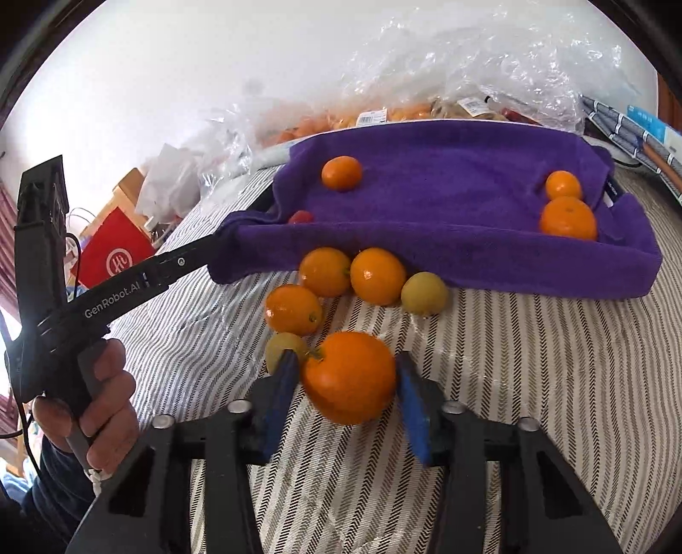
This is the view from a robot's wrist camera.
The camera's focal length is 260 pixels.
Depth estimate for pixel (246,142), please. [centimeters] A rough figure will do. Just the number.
33
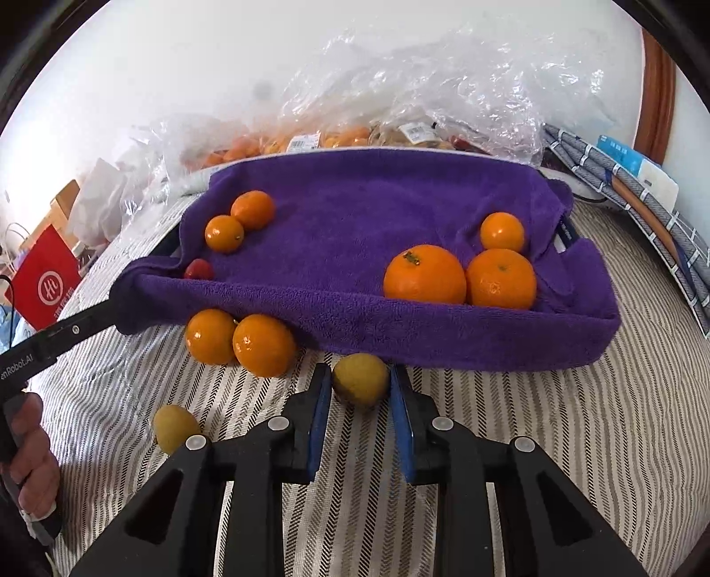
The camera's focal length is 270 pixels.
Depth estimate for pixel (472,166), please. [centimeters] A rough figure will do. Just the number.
23
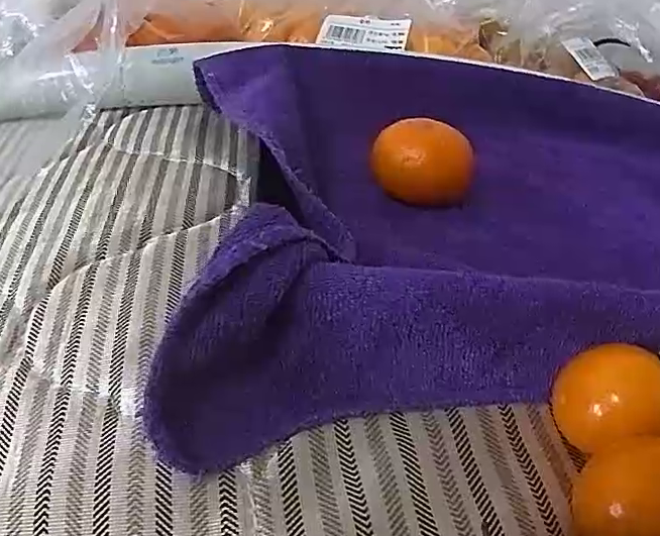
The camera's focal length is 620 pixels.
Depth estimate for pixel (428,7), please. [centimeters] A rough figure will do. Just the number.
40
